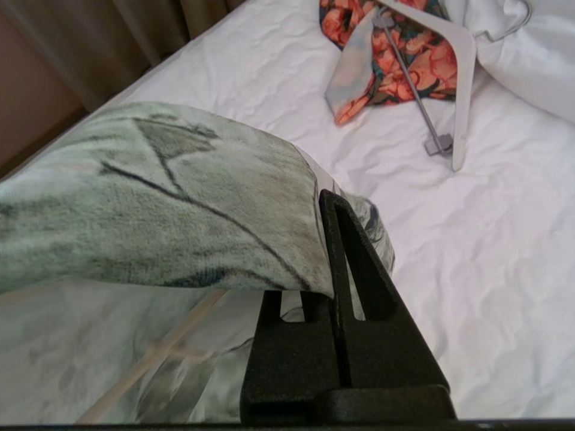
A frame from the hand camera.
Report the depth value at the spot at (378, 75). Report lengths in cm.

approx. 78.7 centimetres

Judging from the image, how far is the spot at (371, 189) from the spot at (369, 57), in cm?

approx. 29.9 centimetres

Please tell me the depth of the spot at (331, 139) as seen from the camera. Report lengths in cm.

approx. 78.0 centimetres

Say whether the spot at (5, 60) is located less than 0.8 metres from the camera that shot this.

no

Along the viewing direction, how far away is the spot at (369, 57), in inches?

approx. 31.8 inches

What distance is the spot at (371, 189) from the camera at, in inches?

approx. 28.3 inches

